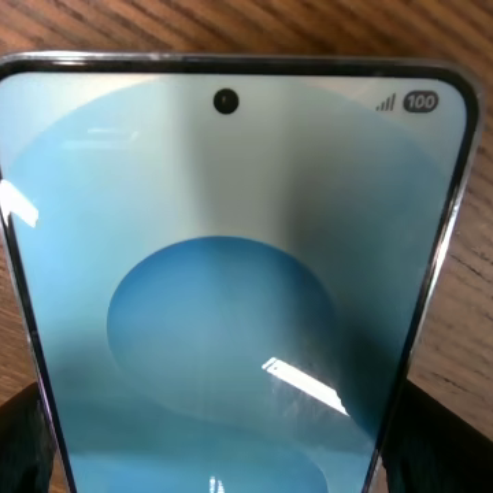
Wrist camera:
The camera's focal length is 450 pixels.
Question: The phone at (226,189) sideways from the fingers: how far, in mm?
Answer: 2 mm to the right

Question: Please tell me how far I should go up or down in the tool frame to center on the phone. Answer in mm.
Answer: 50 mm up

